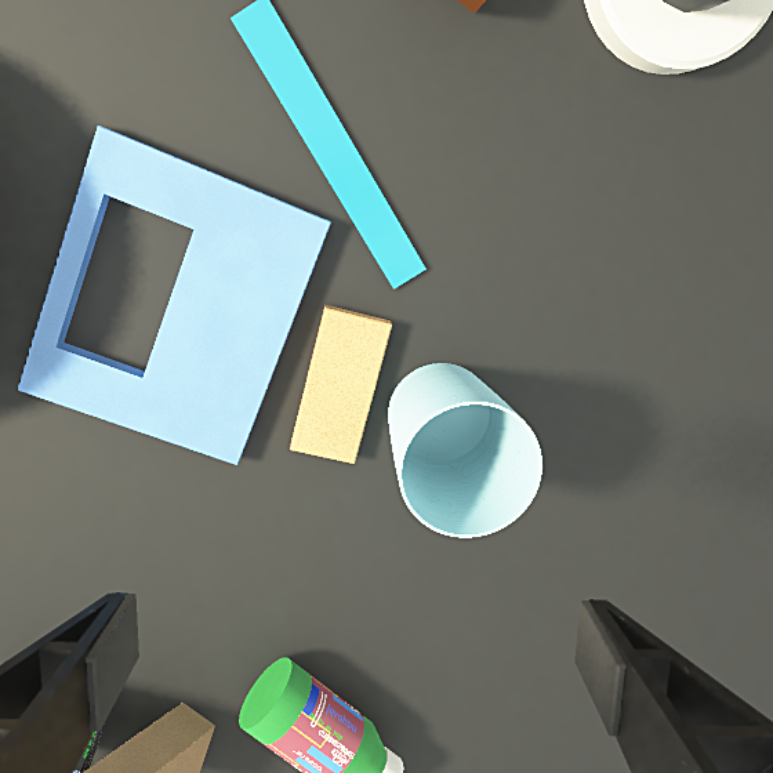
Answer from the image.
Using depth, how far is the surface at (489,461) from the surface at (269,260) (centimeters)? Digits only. 14.8
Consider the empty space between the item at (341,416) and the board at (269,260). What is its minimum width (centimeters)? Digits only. 1.2
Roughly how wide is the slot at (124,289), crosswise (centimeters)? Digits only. 4.3
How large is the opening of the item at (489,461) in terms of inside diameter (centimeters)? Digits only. 5.9
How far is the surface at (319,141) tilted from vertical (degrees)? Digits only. 90
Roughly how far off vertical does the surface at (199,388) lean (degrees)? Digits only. 90
